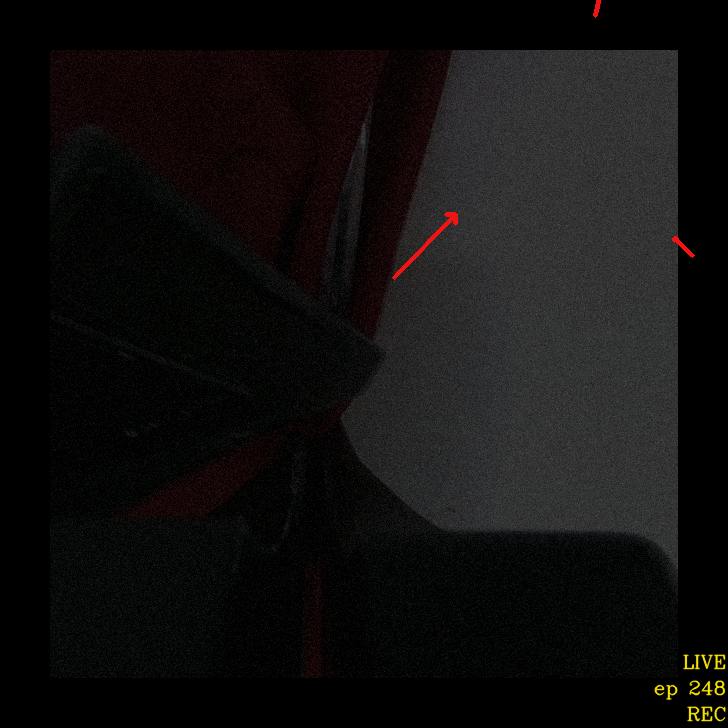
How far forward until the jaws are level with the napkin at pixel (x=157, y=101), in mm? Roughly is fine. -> 72 mm more.
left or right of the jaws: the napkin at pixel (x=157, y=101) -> Left!
